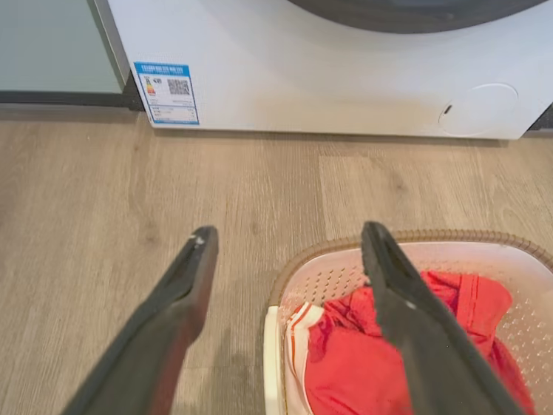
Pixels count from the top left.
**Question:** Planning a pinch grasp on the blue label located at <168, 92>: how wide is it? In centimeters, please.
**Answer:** 7.0cm or so.

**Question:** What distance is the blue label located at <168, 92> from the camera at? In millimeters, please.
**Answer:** Its depth is about 491mm.

